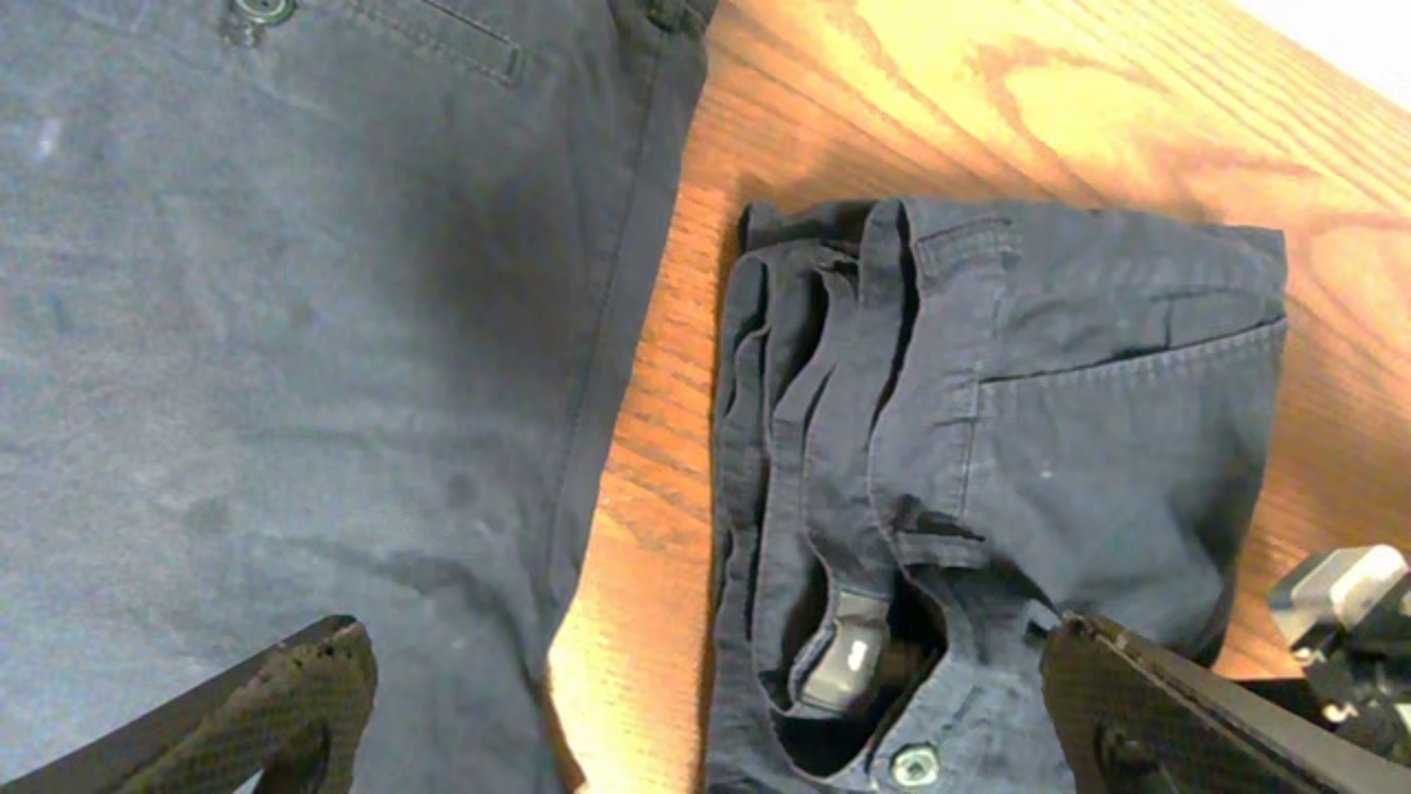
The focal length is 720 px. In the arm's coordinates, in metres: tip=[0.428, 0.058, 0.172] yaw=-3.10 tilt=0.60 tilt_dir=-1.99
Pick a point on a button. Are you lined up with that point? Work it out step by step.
Button: pixel (913, 757)
Going straight down, the gripper lands at: (571, 523)
Offset right in the image ≈ 0.110 m
Offset up in the image ≈ -0.075 m
Image right, in the arm's axes = (cos(yaw), sin(yaw)) = (cos(-3.10), sin(-3.10)) = (-0.999, -0.042)
Image up, in the arm's axes = (-sin(yaw), cos(yaw)) = (0.042, -0.999)
Move = offset right × image right + offset up × image up = 0.110 × (-0.999, -0.042) + (-0.075) × (0.042, -0.999) = (-0.113, 0.070) m
Target = tip + move = (0.428, 0.058) + (-0.113, 0.070) = (0.315, 0.128) m
Length of the move = √((-0.113)² + 0.070²) = 0.133 m
Lined up (within 0.02 m)? 0.133 ≥ 0.02, so no
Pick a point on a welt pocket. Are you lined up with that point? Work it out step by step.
Welt pocket: pixel (453, 40)
Going straight down, the gripper lands at: (571, 523)
Offset right in the image ≈ -0.044 m
Offset up in the image ≈ 0.149 m
Image right, in the arm's axes = (cos(yaw), sin(yaw)) = (cos(-3.10), sin(-3.10)) = (-0.999, -0.042)
Image up, in the arm's axes = (-sin(yaw), cos(yaw)) = (0.042, -0.999)
Move = offset right × image right + offset up × image up = -0.044 × (-0.999, -0.042) + 0.149 × (0.042, -0.999) = (0.050, -0.147) m
Target = tip + move = (0.428, 0.058) + (0.050, -0.147) = (0.478, -0.089) m
Length of the move = √(0.050² + (-0.147)²) = 0.155 m
Lined up (within 0.02 m)? 0.155 ≥ 0.02, so no
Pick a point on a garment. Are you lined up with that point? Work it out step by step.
Garment: pixel (340, 190)
Going straight down, the gripper lands at: (571, 523)
Offset right in the image ≈ -0.072 m
Offset up in the image ≈ 0.098 m
Image right, in the arm's axes = (cos(yaw), sin(yaw)) = (cos(-3.10), sin(-3.10)) = (-0.999, -0.042)
Image up, in the arm's axes = (-sin(yaw), cos(yaw)) = (0.042, -0.999)
Move = offset right × image right + offset up × image up = -0.072 × (-0.999, -0.042) + 0.098 × (0.042, -0.999) = (0.076, -0.095) m
Target = tip + move = (0.428, 0.058) + (0.076, -0.095) = (0.504, -0.037) m
Length of the move = √(0.076² + (-0.095)²) = 0.122 m
Lined up (within 0.02 m)? 0.122 ≥ 0.02, so no
